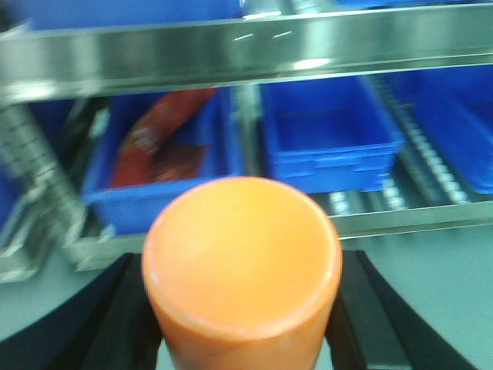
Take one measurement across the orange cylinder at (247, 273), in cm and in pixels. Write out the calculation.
Physical span ≈ 4.8 cm
Edge pixels: (142, 273), (341, 273)
Span in pixels = 341 − 142 = 199 px
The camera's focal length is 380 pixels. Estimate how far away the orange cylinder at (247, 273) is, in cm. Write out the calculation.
Depth = focal length × physical span ÷ span in pixels = 380 × 4.8 ÷ 199 = 9.2 cm
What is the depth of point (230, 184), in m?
0.111
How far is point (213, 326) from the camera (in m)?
0.082
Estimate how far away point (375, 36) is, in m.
0.592
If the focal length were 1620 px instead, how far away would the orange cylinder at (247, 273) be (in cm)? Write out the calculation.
Depth = focal length × physical span ÷ span in pixels = 1620 × 4.8 ÷ 199 = 39.1 cm
